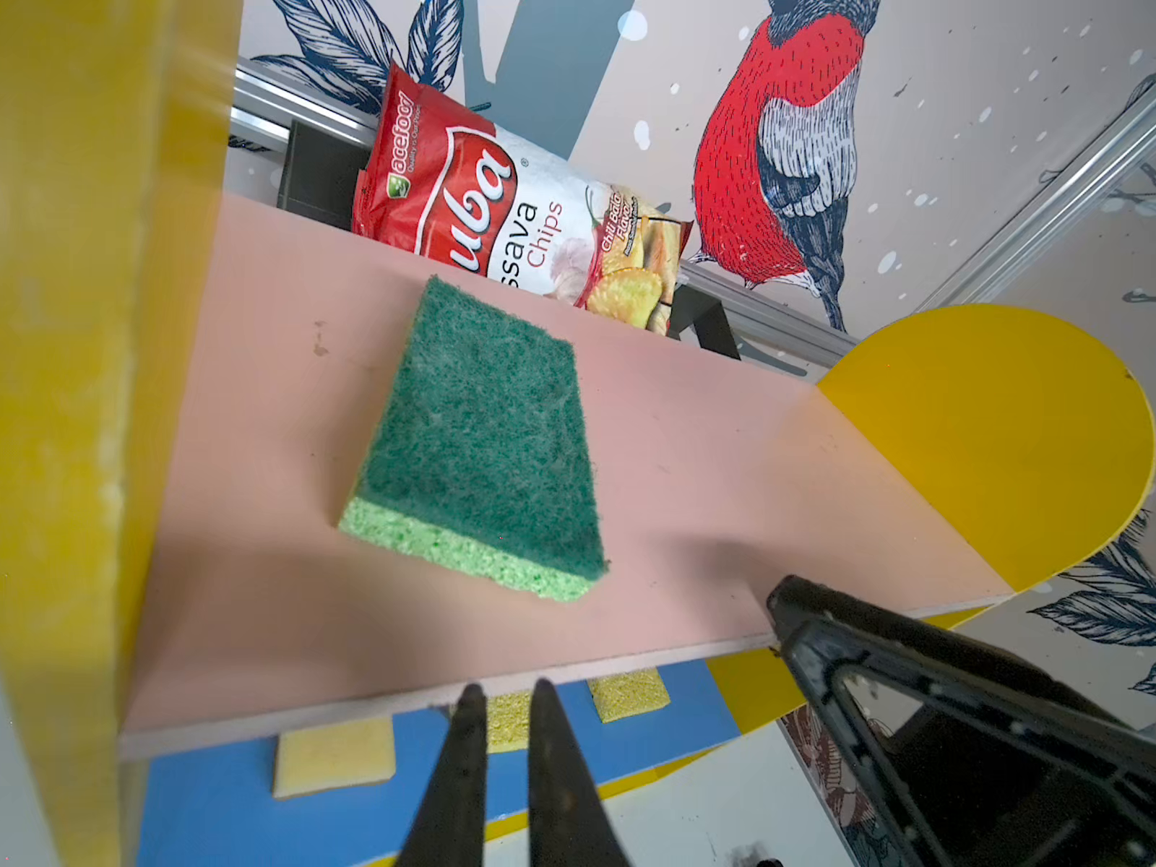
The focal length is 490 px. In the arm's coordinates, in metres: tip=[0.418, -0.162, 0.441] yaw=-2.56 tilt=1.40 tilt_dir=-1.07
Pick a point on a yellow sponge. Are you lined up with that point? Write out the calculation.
Yellow sponge: pixel (631, 693)
Going straight down, the gripper lands at: (460, 747)
Offset right in the image: about 0.258 m
Offset up in the image: about 0.164 m
Image right, in the arm's axes = (cos(yaw), sin(yaw)) = (cos(-2.56), sin(-2.56)) = (-0.836, -0.549)
Image up, in the arm's axes = (-sin(yaw), cos(yaw)) = (0.549, -0.836)
Move = offset right * image right + offset up * image up = 0.258 * (-0.836, -0.549) + 0.164 * (0.549, -0.836) = (-0.126, -0.279) m
Goal = tip + move = (0.418, -0.162) + (-0.126, -0.279) = (0.292, -0.441) m
Length of the move = sqrt((-0.126)^2 + (-0.279)^2) = 0.306 m
Lined up (within 0.02 m)? 0.306 >= 0.02, so no
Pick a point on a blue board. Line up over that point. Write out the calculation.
Blue board: pixel (212, 814)
Going straight down, the gripper lands at: (460, 747)
Offset right in the image: about -0.045 m
Offset up in the image: about 0.051 m, after correcting for the viewing angle (in raw pixels, the point is below the landing spot)
Image right, in the arm's axes = (cos(yaw), sin(yaw)) = (cos(-2.56), sin(-2.56)) = (-0.836, -0.549)
Image up, in the arm's axes = (-sin(yaw), cos(yaw)) = (0.549, -0.836)
Move = offset right * image right + offset up * image up = -0.045 * (-0.836, -0.549) + 0.051 * (0.549, -0.836) = (0.066, -0.018) m
Goal = tip + move = (0.418, -0.162) + (0.066, -0.018) = (0.484, -0.180) m
Length of the move = sqrt(0.066^2 + (-0.018)^2) = 0.068 m
Lined up before the move (within 0.02 m)? 0.068 >= 0.02, so no
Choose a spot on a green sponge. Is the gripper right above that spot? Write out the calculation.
Green sponge: pixel (472, 492)
Going straight down, the gripper lands at: (460, 747)
Offset right in the image: about -0.008 m, after correcting for the viewing angle (in raw pixels, the point is right of the landing spot)
Offset up in the image: about 0.050 m
Image right, in the arm's axes = (cos(yaw), sin(yaw)) = (cos(-2.56), sin(-2.56)) = (-0.836, -0.549)
Image up, in the arm's axes = (-sin(yaw), cos(yaw)) = (0.549, -0.836)
Move = offset right * image right + offset up * image up = -0.008 * (-0.836, -0.549) + 0.050 * (0.549, -0.836) = (0.034, -0.037) m
Goal = tip + move = (0.418, -0.162) + (0.034, -0.037) = (0.452, -0.199) m
Length of the move = sqrt(0.034^2 + (-0.037)^2) = 0.050 m
Lined up (within 0.02 m)? 0.050 >= 0.02, so no
